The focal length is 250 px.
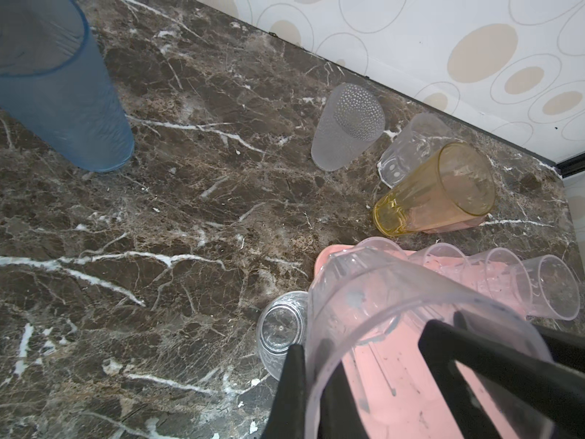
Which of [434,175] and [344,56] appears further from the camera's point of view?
[344,56]

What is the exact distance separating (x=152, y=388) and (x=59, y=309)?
0.11 metres

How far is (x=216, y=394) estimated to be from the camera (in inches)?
10.38

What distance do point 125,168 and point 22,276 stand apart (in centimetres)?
13.2

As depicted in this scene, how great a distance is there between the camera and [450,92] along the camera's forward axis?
0.49 meters

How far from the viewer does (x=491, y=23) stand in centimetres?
37.1

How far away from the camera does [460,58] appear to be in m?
0.43

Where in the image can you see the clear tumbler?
[380,301]

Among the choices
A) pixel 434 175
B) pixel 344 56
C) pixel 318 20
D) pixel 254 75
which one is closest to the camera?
pixel 434 175

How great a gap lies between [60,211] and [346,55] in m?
0.48

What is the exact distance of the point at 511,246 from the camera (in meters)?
0.44

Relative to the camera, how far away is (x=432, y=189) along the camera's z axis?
9.93 inches

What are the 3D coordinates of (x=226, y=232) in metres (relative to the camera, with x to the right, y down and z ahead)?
(-0.080, 0.015, 0.312)

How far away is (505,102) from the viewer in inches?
19.08

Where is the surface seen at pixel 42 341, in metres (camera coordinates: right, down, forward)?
(-0.227, 0.104, 0.243)

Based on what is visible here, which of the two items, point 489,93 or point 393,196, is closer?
point 393,196

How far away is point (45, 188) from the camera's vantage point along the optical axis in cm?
27.7

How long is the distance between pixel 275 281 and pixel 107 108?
0.760ft
